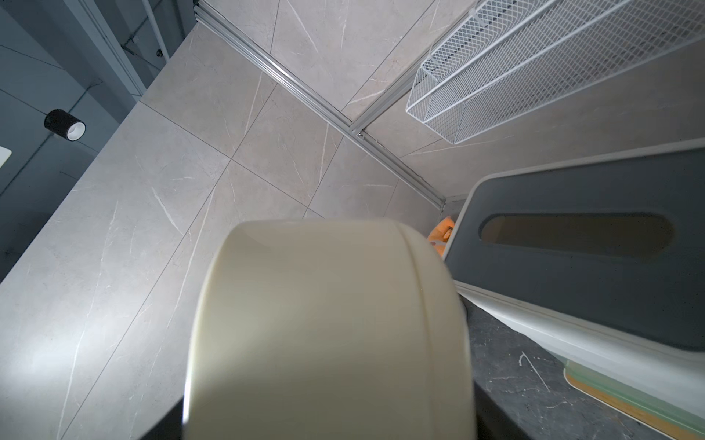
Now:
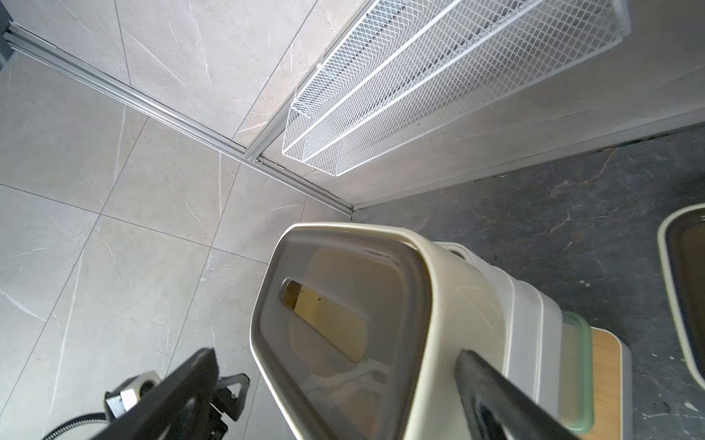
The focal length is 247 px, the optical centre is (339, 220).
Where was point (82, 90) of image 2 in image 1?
[234, 55]
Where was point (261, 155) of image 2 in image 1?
[364, 130]
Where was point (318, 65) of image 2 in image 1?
[469, 12]
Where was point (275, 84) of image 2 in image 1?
[407, 44]
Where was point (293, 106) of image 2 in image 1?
[423, 65]
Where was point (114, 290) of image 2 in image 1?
[231, 225]
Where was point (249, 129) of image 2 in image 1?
[361, 100]
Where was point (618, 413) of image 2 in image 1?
out of view
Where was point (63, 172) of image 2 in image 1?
[212, 120]
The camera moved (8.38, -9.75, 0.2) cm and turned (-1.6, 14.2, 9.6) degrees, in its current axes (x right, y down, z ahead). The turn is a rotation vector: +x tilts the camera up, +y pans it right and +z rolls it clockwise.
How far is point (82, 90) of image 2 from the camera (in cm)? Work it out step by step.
Match in image 1: (234, 55)
Lens distortion: small, but non-square pixels can throw off triangulation
Estimated depth ≈ 59.6 cm
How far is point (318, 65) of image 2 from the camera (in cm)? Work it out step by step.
Match in image 1: (469, 12)
Lens distortion: small, but non-square pixels can throw off triangulation
Estimated depth ≈ 40.3 cm
